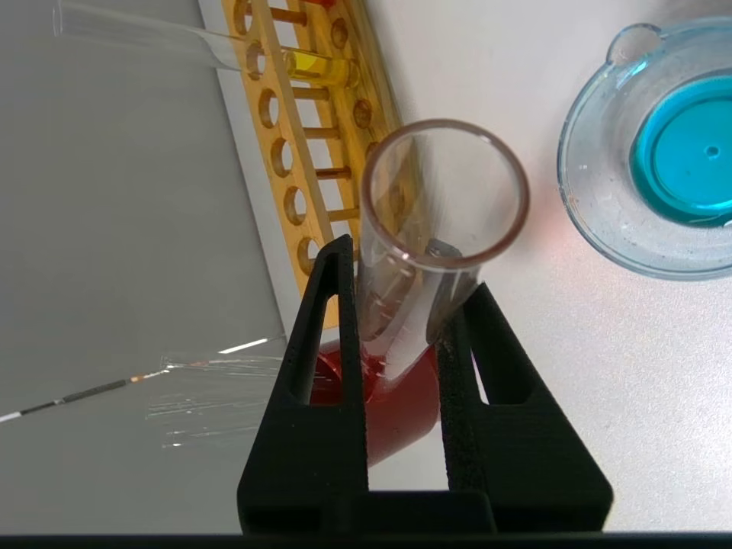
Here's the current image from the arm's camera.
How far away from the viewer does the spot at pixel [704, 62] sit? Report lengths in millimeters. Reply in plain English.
That's 197 mm.
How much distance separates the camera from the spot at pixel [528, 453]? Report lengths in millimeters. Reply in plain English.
The camera is 74 mm from the spot at pixel [528, 453].
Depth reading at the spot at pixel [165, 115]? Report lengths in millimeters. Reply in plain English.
That's 457 mm.
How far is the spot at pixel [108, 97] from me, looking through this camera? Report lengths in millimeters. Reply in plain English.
Depth: 426 mm.
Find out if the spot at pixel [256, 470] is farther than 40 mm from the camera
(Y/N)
Y
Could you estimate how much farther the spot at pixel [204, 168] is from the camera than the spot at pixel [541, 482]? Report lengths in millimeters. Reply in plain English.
403 mm more distance.
